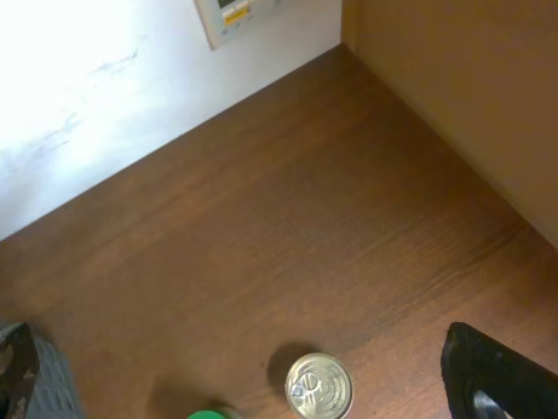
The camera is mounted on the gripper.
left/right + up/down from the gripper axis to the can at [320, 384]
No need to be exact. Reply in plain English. In the tool frame, pointing the fingers straight at the can at [320, 384] calls for a shift of 9 centimetres to the right and 30 centimetres down.
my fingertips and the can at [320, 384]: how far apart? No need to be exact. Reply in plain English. The straight-line distance between the gripper tips and the can at [320, 384] is 40 centimetres.
